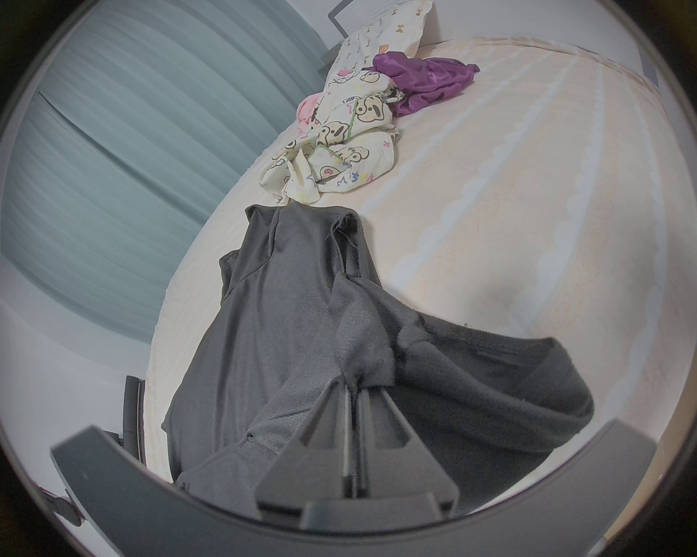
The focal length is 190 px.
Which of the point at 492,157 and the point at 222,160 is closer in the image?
the point at 492,157

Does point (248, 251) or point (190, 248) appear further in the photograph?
point (190, 248)

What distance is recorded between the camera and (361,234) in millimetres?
146

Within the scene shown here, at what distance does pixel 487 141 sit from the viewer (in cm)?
13.1

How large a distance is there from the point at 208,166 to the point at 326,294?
4.945ft

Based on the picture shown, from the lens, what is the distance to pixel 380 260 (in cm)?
14.5

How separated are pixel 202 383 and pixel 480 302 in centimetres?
33.5

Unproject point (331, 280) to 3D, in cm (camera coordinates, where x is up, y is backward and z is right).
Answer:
(-0.2, -15.5, -1.4)

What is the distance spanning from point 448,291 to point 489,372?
0.052 m

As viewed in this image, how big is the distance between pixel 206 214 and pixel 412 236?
1.615 m

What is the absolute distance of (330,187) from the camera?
21.7 cm

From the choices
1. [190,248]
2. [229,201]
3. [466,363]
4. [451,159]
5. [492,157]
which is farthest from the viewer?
[190,248]

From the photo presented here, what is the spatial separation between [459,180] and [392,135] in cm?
12.0

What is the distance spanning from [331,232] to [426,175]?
0.105 m

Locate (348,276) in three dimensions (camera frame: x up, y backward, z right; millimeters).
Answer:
(1, -136, 0)

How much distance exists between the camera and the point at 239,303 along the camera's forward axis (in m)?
0.222

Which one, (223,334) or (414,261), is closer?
(414,261)

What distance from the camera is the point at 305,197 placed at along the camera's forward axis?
0.227 meters

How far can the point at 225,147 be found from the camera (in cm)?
98.4

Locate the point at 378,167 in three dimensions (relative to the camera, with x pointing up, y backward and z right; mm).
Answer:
(118, -182, 32)

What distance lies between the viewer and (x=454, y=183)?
13.5cm

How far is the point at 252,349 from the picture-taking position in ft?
0.590

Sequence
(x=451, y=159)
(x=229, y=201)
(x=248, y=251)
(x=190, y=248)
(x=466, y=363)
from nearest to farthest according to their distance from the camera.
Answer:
(x=466, y=363) < (x=451, y=159) < (x=248, y=251) < (x=229, y=201) < (x=190, y=248)
